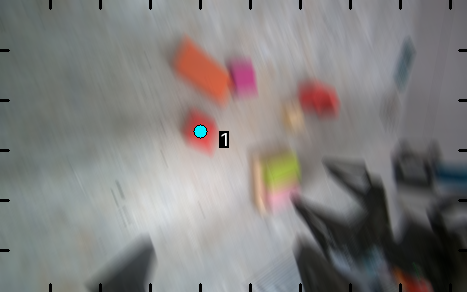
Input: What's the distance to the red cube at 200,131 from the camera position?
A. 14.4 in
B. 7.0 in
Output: B
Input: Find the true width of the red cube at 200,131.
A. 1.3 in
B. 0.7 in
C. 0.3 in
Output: A
